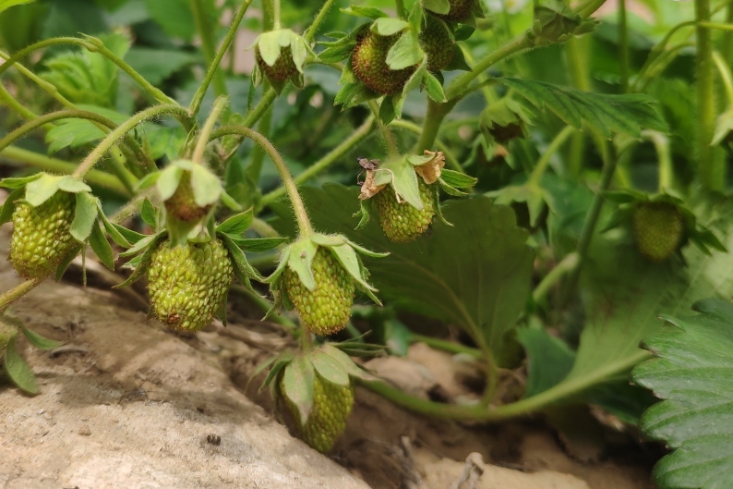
So how far is the spot at pixel (234,268) from the unripe green strawberry @ (189,283), in m?
0.011
Say the depth of the serrated green leaf @ (432,258). I need it in m.
0.171
how far between the serrated green leaf @ (432,258) and the plant stem @ (508,408)
I need it in m.
0.035
Looking at this photo, what's the depth of the plant stem @ (508,408), in m?
0.179
Would you say the unripe green strawberry @ (189,283) lies more than 0.1 m from where the camera is?
yes
dist the spot at pixel (724,348) to the spot at pixel (155,421), in m?
0.096
For this photo, is the spot at pixel (462,262) or the spot at pixel (155,421) closer to the camera?
spot at pixel (155,421)
